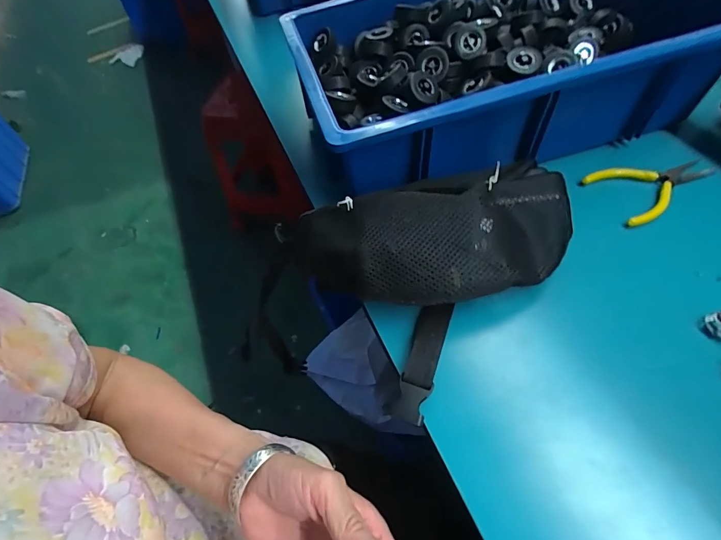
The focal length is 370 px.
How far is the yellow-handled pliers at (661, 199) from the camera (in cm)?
40.1
